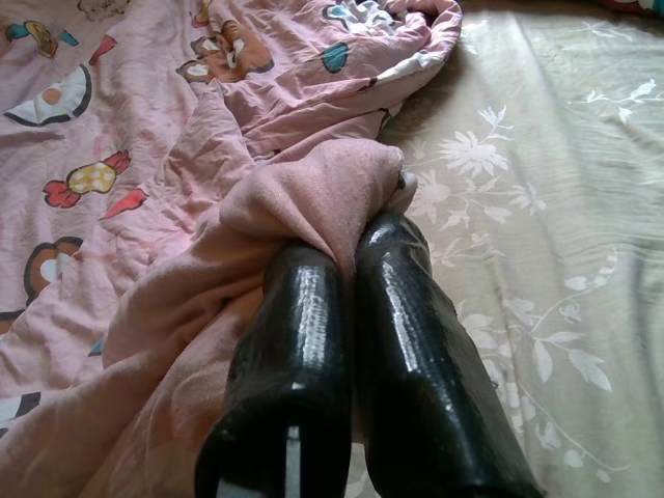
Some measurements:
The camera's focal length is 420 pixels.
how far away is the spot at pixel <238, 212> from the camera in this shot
roughly 9.4 cm
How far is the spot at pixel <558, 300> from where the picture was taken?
roughly 41.4 cm
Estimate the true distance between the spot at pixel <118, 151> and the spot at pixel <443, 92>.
roughly 49.8 cm
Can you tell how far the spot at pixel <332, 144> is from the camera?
roughly 10.2 cm
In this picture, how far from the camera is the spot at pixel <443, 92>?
roughly 66.6 cm
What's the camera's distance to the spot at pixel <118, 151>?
roughly 58.1 cm
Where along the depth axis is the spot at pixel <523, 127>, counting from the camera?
roughly 60.0 cm
